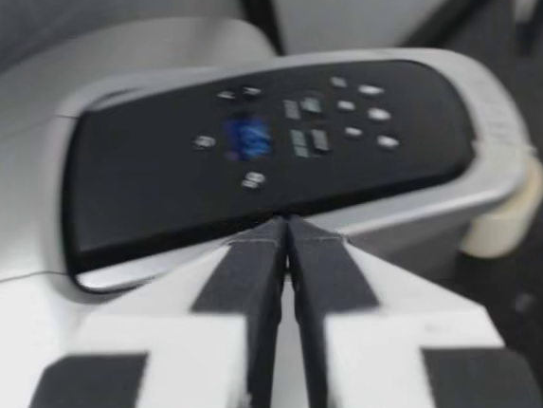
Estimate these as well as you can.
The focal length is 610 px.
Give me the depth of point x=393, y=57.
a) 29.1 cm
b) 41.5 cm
a
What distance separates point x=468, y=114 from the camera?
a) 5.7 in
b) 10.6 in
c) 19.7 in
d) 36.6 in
b
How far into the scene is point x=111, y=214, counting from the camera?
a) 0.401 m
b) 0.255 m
b
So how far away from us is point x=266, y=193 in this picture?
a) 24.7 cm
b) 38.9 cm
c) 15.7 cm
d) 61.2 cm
a
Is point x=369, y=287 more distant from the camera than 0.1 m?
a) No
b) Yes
a
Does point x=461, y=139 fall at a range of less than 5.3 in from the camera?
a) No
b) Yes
a
